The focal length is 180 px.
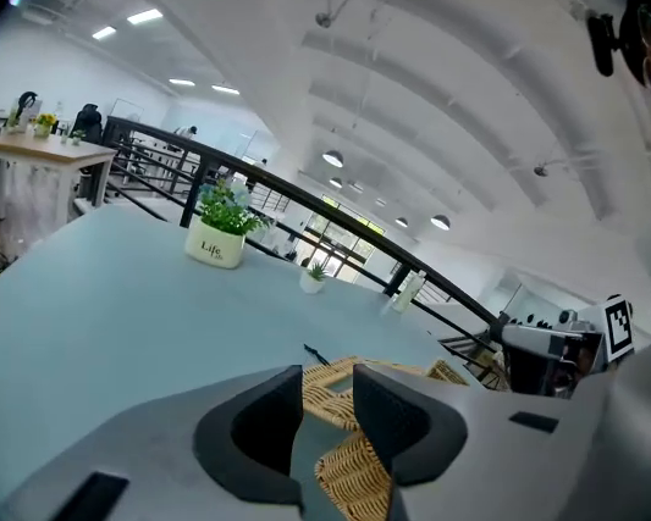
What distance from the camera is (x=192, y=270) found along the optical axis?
1.007 feet

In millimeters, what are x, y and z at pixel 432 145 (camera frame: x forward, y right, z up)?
(3433, 2341, 2578)

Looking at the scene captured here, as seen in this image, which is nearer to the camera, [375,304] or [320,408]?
[320,408]

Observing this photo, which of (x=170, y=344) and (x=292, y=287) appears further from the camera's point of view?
(x=292, y=287)

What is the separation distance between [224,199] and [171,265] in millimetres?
158

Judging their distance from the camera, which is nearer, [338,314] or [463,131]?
[338,314]

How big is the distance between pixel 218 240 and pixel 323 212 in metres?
0.721

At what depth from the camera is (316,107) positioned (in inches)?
160.59

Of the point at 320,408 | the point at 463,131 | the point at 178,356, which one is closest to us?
the point at 320,408

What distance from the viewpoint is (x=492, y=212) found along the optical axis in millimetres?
3830

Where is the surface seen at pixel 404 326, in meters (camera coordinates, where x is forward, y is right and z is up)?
(0.660, 0.311, -0.255)

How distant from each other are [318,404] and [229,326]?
0.178m

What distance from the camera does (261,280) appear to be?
41.8 centimetres

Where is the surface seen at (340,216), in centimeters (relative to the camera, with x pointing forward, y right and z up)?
(99.2, 7.9, 23.9)

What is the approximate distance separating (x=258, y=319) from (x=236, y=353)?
0.286ft

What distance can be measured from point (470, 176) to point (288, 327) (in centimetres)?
501.5

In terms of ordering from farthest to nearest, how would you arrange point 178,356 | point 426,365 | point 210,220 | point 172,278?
1. point 426,365
2. point 210,220
3. point 172,278
4. point 178,356

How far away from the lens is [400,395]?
0.057m

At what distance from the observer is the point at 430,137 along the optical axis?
10.705 feet

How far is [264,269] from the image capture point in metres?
0.478

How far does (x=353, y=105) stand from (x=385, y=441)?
5105mm

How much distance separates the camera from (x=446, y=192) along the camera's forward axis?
4403 millimetres

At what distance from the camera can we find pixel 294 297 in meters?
0.429
